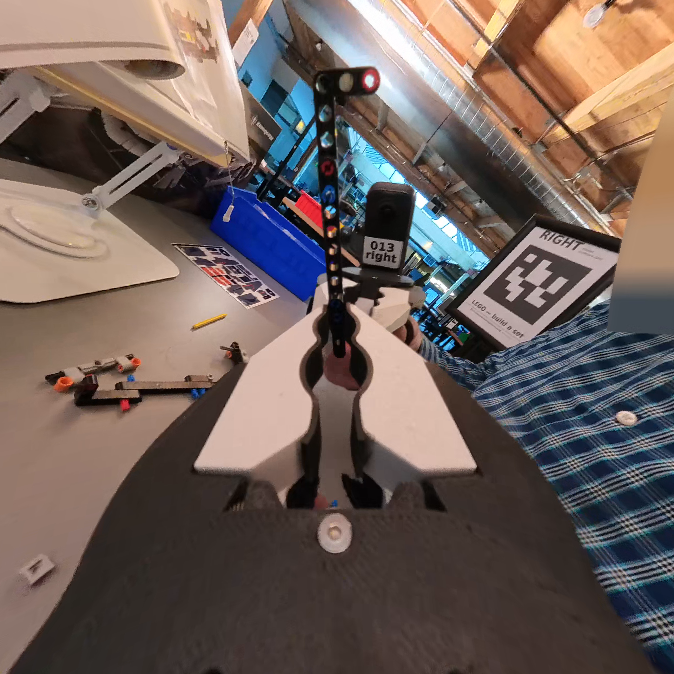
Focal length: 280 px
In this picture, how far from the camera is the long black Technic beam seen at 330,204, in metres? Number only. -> 0.112
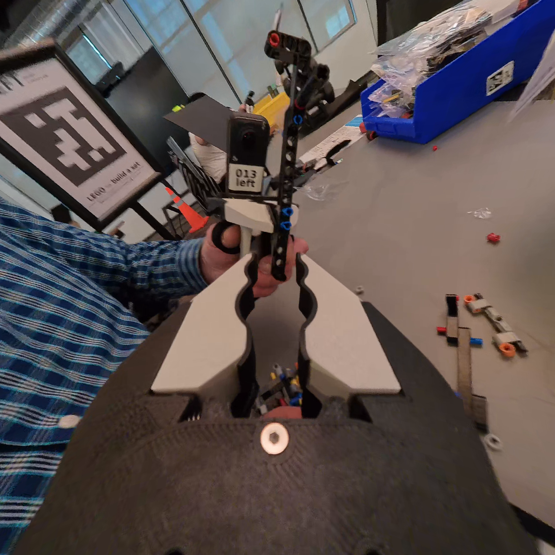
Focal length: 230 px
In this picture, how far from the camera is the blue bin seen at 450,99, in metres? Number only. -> 0.394
